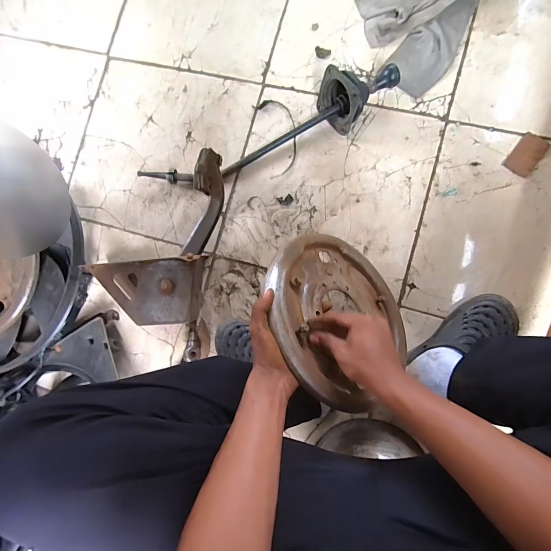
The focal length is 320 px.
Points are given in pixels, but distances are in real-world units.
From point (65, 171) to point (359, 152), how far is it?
672mm

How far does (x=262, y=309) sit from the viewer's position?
1.455ft

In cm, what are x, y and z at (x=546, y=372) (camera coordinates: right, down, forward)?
(33.5, 12.0, 39.6)

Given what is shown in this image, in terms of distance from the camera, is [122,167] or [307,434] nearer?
[307,434]

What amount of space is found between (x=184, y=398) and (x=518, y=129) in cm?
77.6

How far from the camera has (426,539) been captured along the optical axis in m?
0.311

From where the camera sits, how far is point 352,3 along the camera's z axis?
67.3cm

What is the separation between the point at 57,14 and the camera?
0.736 metres

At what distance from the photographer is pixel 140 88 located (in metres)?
0.727

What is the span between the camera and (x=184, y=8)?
2.352 feet

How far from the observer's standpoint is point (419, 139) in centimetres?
65.3

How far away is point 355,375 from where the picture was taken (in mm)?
409

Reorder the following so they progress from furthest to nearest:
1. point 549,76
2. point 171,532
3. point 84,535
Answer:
point 549,76 → point 171,532 → point 84,535

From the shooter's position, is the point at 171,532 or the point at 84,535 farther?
the point at 171,532

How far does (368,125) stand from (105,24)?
25.26 inches

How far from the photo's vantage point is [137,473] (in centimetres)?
33.6

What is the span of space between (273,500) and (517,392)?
1.115 feet

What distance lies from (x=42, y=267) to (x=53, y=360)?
19.8 centimetres

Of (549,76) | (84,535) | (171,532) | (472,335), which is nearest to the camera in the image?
(84,535)

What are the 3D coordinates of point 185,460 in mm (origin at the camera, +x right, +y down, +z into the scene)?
(-103, 212, 368)

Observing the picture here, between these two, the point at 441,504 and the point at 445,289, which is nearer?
the point at 441,504

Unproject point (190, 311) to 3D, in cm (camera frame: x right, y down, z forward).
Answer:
(-17.0, 7.3, 64.2)

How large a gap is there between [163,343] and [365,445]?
44.7 cm
